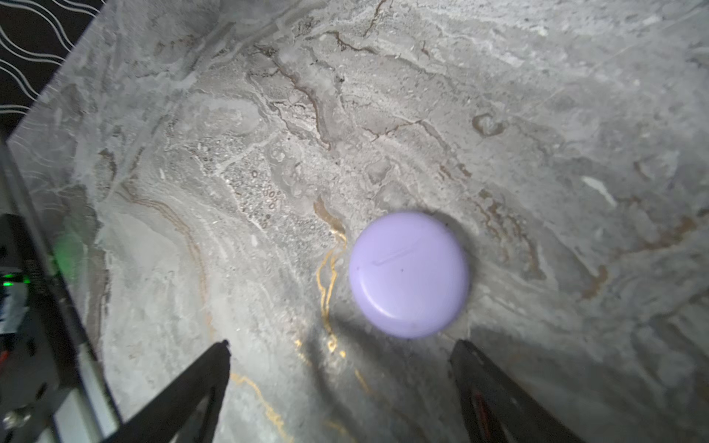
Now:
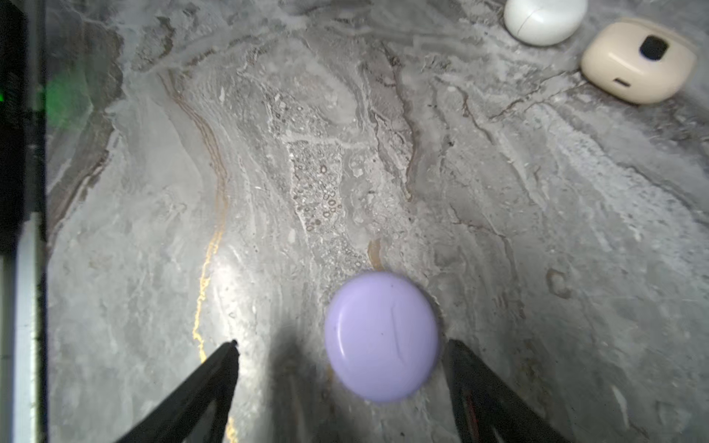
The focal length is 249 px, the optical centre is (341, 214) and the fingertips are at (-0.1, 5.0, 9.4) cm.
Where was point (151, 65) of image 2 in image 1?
[109, 189]
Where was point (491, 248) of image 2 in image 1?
[414, 138]
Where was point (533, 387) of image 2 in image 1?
[506, 228]
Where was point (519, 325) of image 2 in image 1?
[467, 184]
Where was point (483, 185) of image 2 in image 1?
[383, 92]
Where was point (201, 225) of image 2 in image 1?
[188, 278]
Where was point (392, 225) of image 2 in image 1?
[324, 177]
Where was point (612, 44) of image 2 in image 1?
out of view
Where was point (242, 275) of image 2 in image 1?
[232, 294]
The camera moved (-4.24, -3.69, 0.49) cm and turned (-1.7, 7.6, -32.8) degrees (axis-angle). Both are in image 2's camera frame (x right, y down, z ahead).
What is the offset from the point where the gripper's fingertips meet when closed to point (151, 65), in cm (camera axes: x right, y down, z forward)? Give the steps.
Same point in image 1: (109, 189)
Lens distortion: small
Without the rotation = (109, 189) rotated by (1.7, -7.6, 32.8) degrees = (101, 27)
Disparity in x = 101 - 151 = -50 px
Pixels from centre = 101 - 341 = -240 px
Depth = (focal length * move right - pixels from centre * move ahead) / disparity = (249 * (-4.24) - (-240) * 0.49) / (-50) = (-1055.76 - (-117.6)) / (-50) = -938.16 / (-50) = 18.8 cm
Right of the camera: about -14.4 cm
Down from the camera: about -10.7 cm
Offset = (right, down, depth) - fingertips = (-14.4, -10.7, 18.8) - (-0.1, 5.0, 9.4) = (-14.3, -15.7, 9.4) cm
Between the fingers? no
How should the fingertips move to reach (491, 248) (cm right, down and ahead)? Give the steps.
Same point in image 1: (414, 138)
Lens distortion: small
Without the rotation = (414, 138) rotated by (1.7, -7.6, 32.8) degrees = (412, 175)
Disparity in x = 412 - 491 = -79 px
Pixels from centre = 412 - 341 = 71 px
Depth = (focal length * move right - pixels from centre * move ahead) / disparity = (249 * (-4.24) - 71 * 0.49) / (-79) = (-1055.76 - 34.79) / (-79) = -1090.55 / (-79) = 13.8 cm
Right of the camera = (x - centre x) * depth / focal length = (491 - 341) * 13.8 / 249 = 8.3 cm
Down from the camera = (y - centre y) * depth / focal length = (248 - 214) * 13.8 / 249 = 1.9 cm
Offset = (right, down, depth) - fingertips = (8.3, 1.9, 13.8) - (-0.1, 5.0, 9.4) = (8.4, -3.1, 4.4) cm
Between the fingers? no
